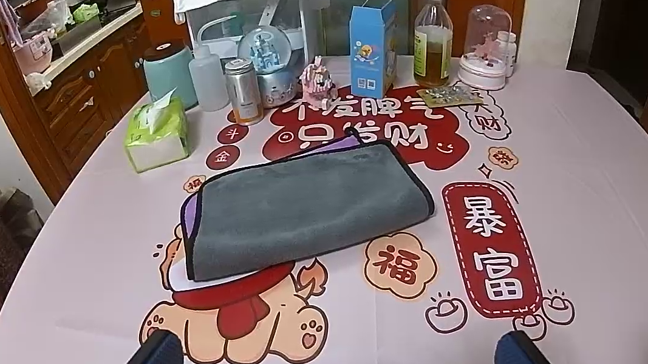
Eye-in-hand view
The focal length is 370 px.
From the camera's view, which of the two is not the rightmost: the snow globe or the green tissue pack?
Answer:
the green tissue pack
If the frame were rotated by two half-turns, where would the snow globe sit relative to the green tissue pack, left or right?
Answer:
right
